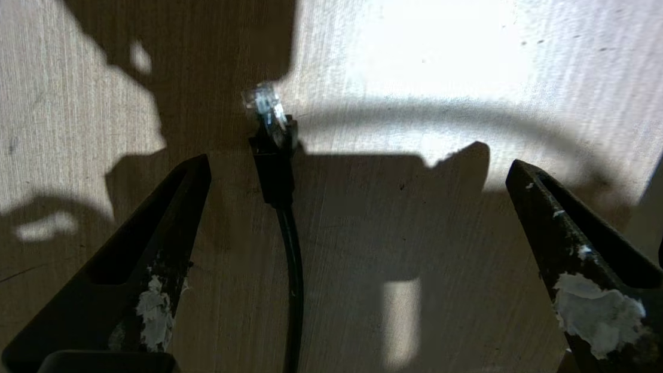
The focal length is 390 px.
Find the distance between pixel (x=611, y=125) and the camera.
Looks like 135 millimetres.
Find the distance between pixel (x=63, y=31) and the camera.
Looks like 124 millimetres.
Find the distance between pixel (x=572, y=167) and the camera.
Looks like 140 millimetres.
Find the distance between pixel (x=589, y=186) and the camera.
Looks like 143 millimetres.
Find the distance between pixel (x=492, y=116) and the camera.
Looks like 134 millimetres.
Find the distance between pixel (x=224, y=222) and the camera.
Looks like 148 millimetres.
